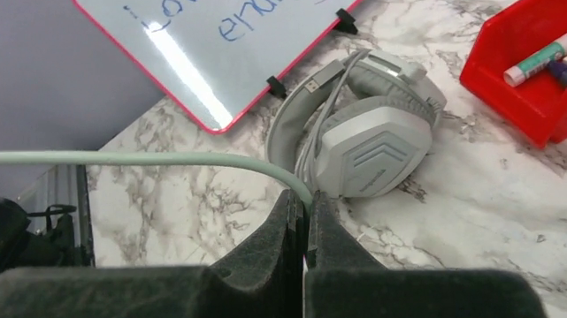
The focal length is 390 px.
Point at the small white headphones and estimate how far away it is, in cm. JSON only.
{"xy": [366, 147], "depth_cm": 33.7}
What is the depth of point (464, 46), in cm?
48.1
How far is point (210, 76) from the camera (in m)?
0.558
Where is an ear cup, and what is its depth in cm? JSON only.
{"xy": [369, 85], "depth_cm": 37.6}
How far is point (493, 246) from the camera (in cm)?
32.3
